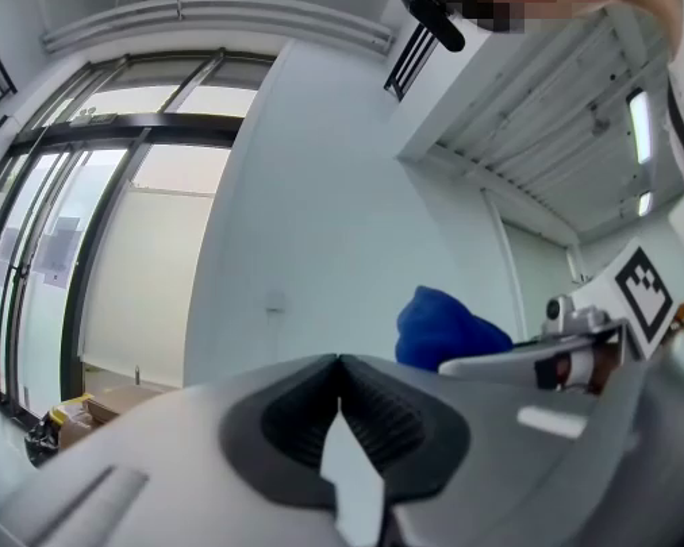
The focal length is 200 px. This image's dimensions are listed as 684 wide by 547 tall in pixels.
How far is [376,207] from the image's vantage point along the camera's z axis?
49.04 inches

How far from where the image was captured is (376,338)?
3.329 ft

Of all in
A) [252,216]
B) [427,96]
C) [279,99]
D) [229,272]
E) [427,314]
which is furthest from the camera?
[279,99]

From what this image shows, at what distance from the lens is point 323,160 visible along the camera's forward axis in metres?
1.205

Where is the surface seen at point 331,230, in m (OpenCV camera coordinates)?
(-0.055, -0.236, 1.088)

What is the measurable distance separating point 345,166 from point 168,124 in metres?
1.555

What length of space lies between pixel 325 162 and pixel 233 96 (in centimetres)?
162.8

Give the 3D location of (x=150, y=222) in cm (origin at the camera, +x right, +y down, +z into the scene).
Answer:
(-130.3, -32.4, 103.4)

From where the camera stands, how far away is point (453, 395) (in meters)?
0.059

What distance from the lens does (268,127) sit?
3.699 ft

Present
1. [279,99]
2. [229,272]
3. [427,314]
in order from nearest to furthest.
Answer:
1. [427,314]
2. [229,272]
3. [279,99]

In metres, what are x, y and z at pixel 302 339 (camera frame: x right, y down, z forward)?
(-0.178, 0.302, 0.895)

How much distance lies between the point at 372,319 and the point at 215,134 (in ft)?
5.997

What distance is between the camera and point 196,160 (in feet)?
4.110

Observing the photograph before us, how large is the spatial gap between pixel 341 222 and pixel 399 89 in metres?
1.850

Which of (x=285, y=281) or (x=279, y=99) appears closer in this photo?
(x=285, y=281)

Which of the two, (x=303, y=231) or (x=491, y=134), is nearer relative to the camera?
(x=303, y=231)

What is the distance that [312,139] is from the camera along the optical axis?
48.26 inches

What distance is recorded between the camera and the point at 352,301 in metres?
1.023

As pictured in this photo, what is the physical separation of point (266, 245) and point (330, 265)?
334mm

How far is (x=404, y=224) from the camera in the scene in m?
1.294

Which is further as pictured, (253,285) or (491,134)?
(491,134)

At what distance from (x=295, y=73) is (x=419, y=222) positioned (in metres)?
1.882
